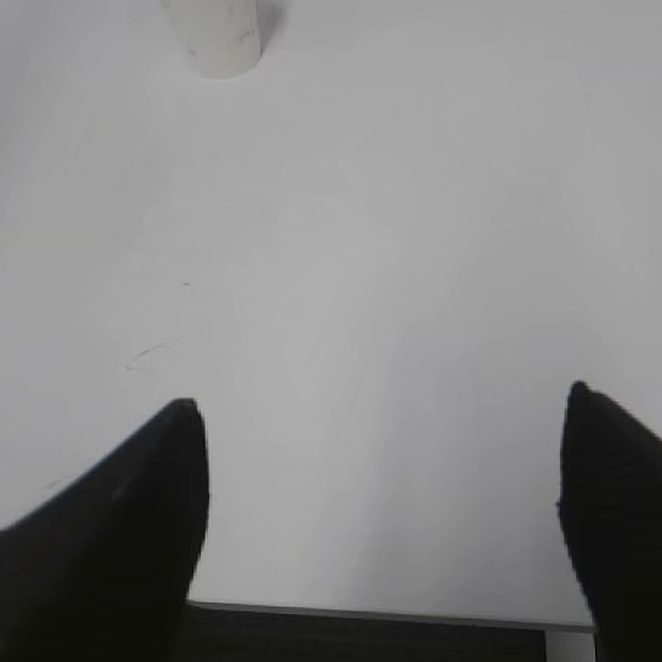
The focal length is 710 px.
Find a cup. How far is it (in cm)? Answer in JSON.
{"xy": [210, 8], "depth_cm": 45.7}
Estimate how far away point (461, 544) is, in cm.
32.1
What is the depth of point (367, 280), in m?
0.40
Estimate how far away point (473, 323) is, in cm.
38.5
